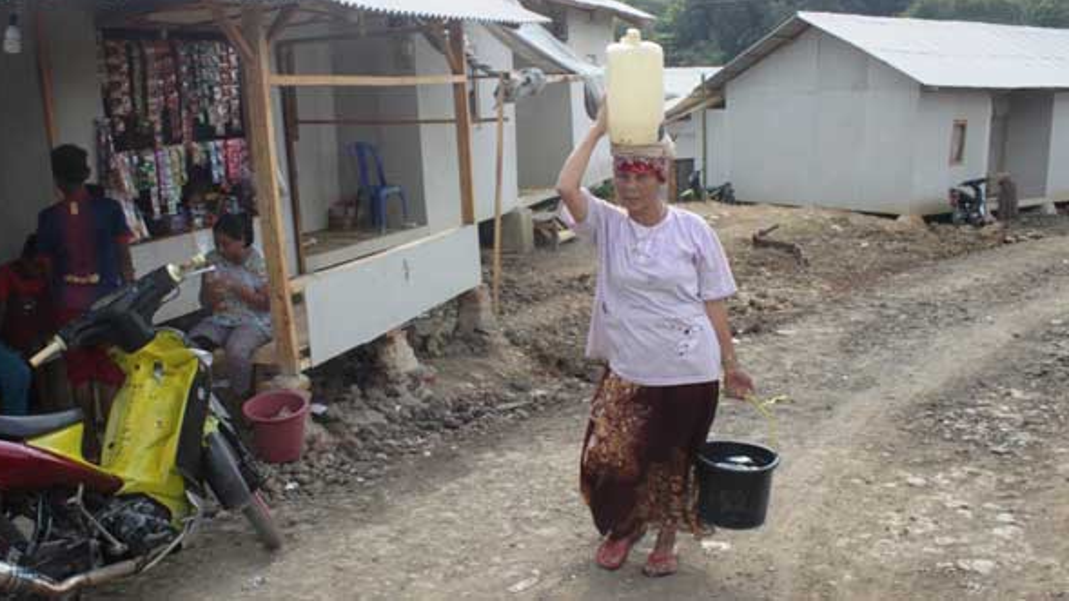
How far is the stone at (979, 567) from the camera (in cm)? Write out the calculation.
Endpoints: (956, 565), (997, 565)
Actual size ≈ 16.3 cm
Size in pixels = 997 - 956 = 41 px
Focal length ≈ 930 px
Depth = focal length * actual size / size in pixels = 930 * 16.3 / 41 = 369.7 cm
